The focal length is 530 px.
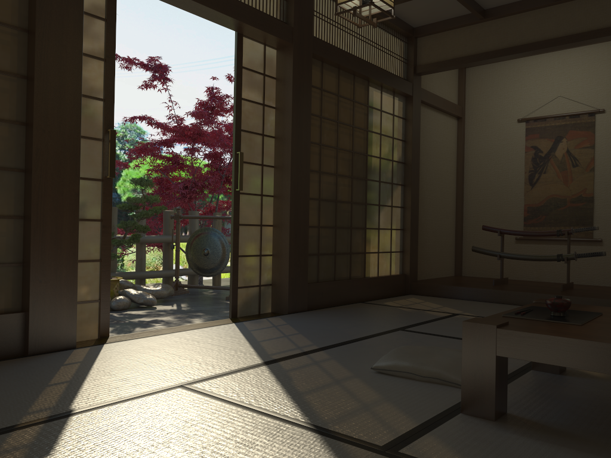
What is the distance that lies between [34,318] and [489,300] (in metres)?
4.18

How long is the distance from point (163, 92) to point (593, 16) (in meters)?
7.79

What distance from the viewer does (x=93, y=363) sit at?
103 inches

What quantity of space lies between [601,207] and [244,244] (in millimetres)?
4225

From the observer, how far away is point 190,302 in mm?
5711

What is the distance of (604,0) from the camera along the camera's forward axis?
479 centimetres

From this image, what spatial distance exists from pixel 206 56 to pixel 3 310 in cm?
898

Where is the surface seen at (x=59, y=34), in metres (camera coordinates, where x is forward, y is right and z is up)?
(2.88, -1.34, 1.06)

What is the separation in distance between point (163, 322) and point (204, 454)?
2962 mm

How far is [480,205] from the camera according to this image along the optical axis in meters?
6.88

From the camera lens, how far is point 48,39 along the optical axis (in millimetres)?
2830

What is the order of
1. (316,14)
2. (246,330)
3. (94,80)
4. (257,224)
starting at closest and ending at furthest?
(94,80), (246,330), (257,224), (316,14)

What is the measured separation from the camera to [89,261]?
10.6ft

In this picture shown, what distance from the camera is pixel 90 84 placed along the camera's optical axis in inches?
127

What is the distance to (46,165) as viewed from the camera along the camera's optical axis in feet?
9.29

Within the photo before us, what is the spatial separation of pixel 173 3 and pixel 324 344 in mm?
2495

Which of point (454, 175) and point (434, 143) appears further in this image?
point (454, 175)

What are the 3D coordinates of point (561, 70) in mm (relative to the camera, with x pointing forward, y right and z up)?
(6279, 3041, 1887)

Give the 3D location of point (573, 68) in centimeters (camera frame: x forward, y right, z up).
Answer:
(620, 313, 188)

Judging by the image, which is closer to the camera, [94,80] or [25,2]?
[25,2]

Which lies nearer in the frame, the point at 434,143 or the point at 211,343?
the point at 211,343

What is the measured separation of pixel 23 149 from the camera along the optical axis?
283 centimetres

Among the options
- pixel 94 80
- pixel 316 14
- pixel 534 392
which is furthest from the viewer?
pixel 316 14
